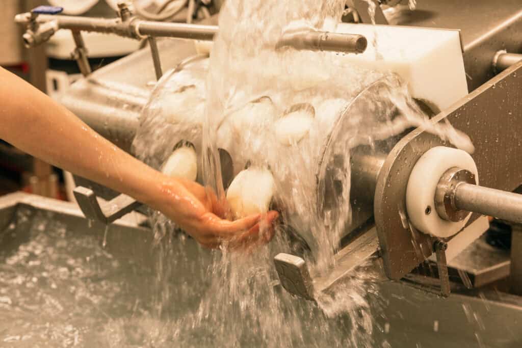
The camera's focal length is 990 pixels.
Input: What distance is there between the white plastic block at x=414, y=59 and the metal rod at x=197, y=31?
Output: Looks like 0.38 metres.
Input: Camera-to-white plastic block at x=414, y=59 range?
Output: Depth: 1.26 metres.
Input: Could you work out the distance between the white cheese ball at x=251, y=192 and point x=296, y=39?
Output: roughly 0.20 metres
Input: Give an estimate of the distance between point x=405, y=41 and point x=374, y=59.
Output: It comes to 0.05 metres.
Input: distance from camera to the white cheese ball at x=251, y=192?
Output: It's about 1.26 metres away.
Input: Point x=54, y=249 vs the metal rod at x=197, y=31: is the first one nearer the camera? Answer yes or no.
Output: no
Input: Please tell me the depth of point x=374, y=59 as seen from the camera.
Output: I'd estimate 1.28 metres.
